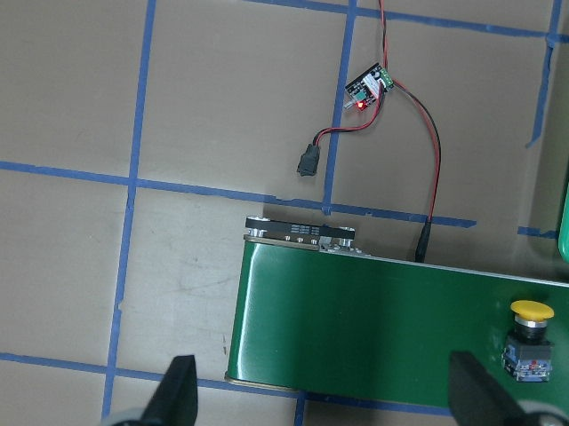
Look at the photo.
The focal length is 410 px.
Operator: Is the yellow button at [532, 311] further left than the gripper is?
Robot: no
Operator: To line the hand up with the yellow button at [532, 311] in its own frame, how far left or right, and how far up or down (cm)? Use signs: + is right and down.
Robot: [24.0, 7.3]
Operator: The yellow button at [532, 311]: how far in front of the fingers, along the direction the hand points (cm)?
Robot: 26.2
